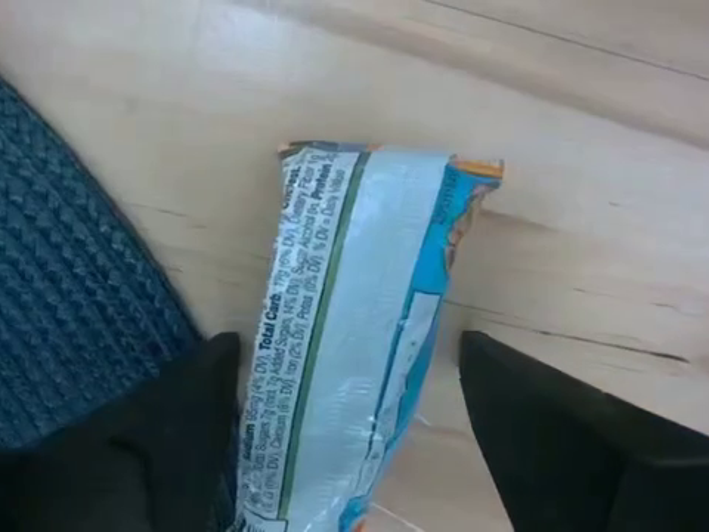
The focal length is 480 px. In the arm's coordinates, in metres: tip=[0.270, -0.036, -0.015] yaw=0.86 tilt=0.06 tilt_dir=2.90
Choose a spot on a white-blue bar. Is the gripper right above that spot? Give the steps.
White-blue bar: at (355, 325)
Spot straight below the gripper: (348, 351)
Gap right in the image ≈ 0.000 m
Gap up in the image ≈ 0.016 m
Image right, in the arm's axes = (cos(yaw), sin(yaw)) = (cos(0.86), sin(0.86)) = (0.652, 0.758)
Image up, in the arm's axes = (-sin(yaw), cos(yaw)) = (-0.758, 0.652)
Move = gap right · image right + gap up · image up = 0.000 · (0.652, 0.758) + 0.016 · (-0.758, 0.652) = (-0.012, 0.010) m
Goal = tip + move = (0.270, -0.036) + (-0.012, 0.010) = (0.258, -0.026) m
Distance to move = √((-0.012)² + 0.010²) = 0.016 m
Lined up (within 0.02 m)? 0.016 < 0.02, so yes
